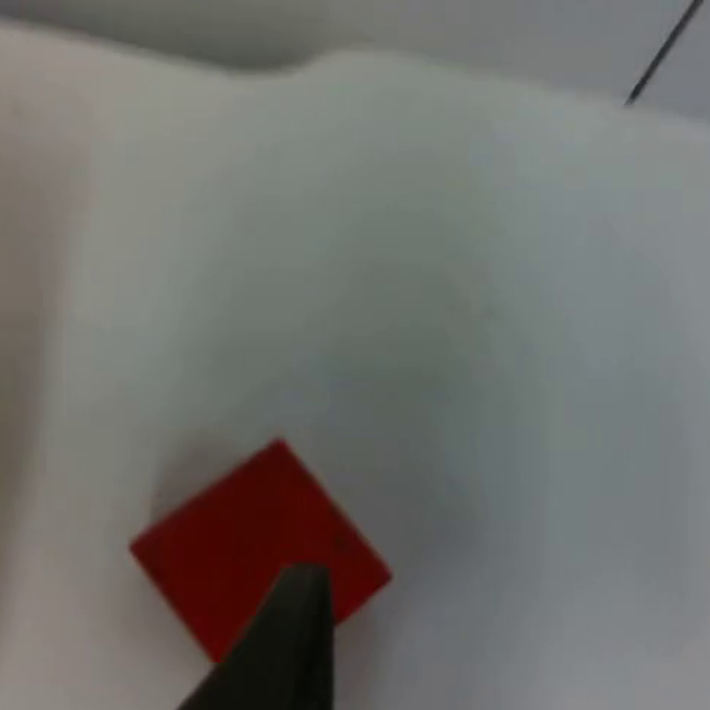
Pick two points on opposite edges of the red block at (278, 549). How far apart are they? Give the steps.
Actual size ≈ 4.9 cm
Endpoints: (182, 621), (338, 506)
Size in the image = √((338 − 182)² + (621 − 506)²) = 194 px
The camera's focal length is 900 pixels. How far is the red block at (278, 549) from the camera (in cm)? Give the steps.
Distance from the camera = focal length × actual size / size in the image = 900 × 4.9 / 194 = 22.7 cm
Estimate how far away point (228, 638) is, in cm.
22.0
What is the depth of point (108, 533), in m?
0.27
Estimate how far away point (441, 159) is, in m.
0.35
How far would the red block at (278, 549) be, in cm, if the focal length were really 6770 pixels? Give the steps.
Distance from the camera = focal length × actual size / size in the image = 6770 × 4.9 / 194 = 171.0 cm
